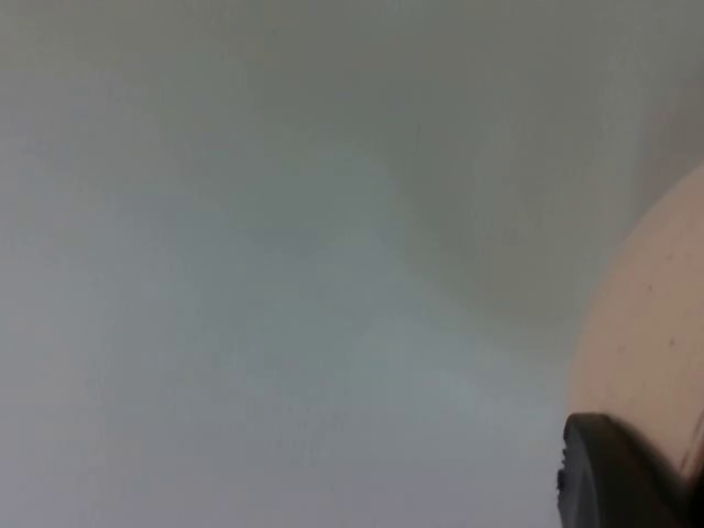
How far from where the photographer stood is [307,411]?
9.77 inches

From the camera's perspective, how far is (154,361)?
24.1 cm

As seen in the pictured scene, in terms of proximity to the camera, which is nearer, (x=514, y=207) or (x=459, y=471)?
(x=514, y=207)

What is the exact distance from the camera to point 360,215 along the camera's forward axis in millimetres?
228

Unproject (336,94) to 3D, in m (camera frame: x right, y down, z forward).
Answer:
(-0.007, -0.059, 0.217)

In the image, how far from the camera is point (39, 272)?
0.230m

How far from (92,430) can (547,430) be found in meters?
0.167

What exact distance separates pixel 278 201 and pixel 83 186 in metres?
0.064

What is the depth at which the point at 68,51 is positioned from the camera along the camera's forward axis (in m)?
0.211

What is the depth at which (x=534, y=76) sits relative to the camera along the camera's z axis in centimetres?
21.8

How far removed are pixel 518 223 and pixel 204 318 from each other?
11.4 centimetres

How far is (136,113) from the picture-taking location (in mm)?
217

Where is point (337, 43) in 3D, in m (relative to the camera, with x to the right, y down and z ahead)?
(-0.006, -0.073, 0.213)

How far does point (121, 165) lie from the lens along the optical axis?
0.221m

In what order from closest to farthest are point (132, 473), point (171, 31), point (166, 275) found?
point (171, 31) < point (166, 275) < point (132, 473)

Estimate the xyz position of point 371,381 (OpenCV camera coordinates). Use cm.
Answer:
(0.5, 3.8, 24.5)

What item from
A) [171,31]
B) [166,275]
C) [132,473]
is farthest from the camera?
[132,473]

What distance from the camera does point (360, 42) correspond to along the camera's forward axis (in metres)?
0.213

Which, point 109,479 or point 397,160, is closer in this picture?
point 397,160

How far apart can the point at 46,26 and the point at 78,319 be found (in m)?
0.095

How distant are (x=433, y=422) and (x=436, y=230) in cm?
7.3

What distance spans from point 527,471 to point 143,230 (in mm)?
166
